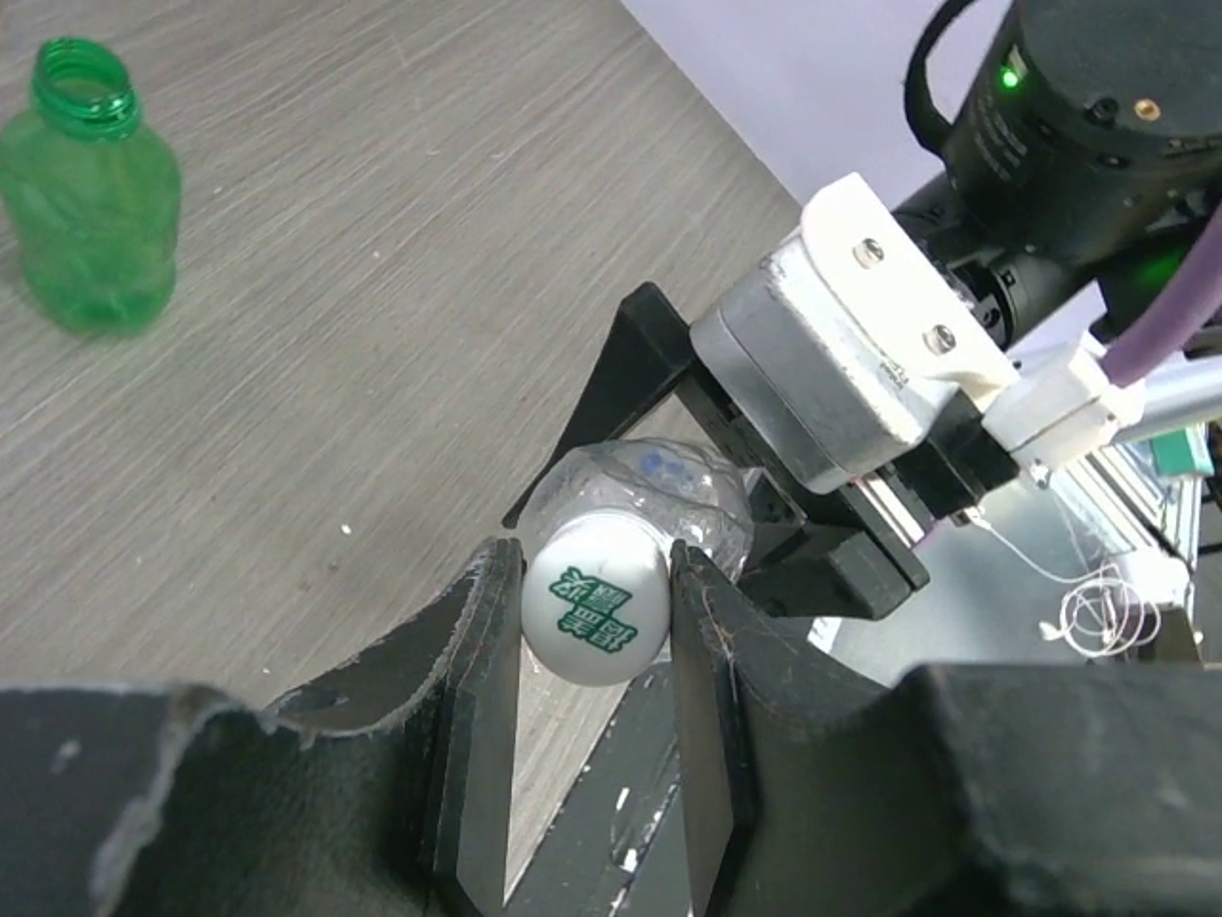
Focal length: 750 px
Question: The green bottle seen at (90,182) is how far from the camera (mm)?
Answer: 271

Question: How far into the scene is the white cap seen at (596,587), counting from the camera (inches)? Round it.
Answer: 5

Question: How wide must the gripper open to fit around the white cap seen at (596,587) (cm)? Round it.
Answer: 2

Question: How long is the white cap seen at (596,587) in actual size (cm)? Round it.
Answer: 3

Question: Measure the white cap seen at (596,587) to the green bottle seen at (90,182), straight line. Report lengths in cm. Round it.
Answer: 27

